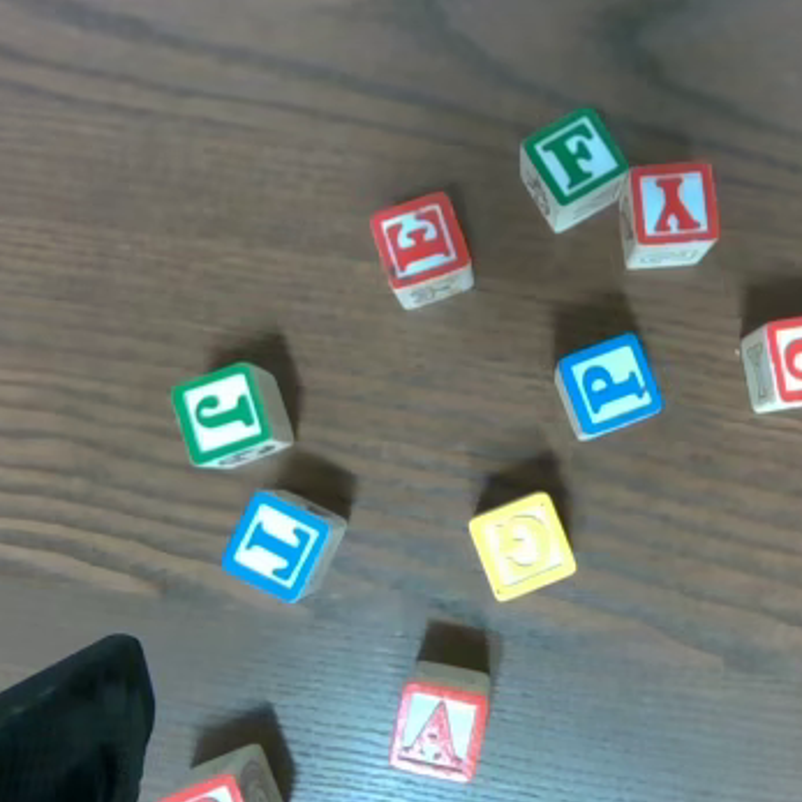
Planning a pinch grasp on the red-framed cube at (414, 227): how wide is it? Give it in metres. Digits only.

0.031

the yellow cube at (516, 530) broader than 0.02 meters

yes

Looking at the blue-framed cube at (604, 375), how wide is it? Give it in metres. Digits only.

0.033

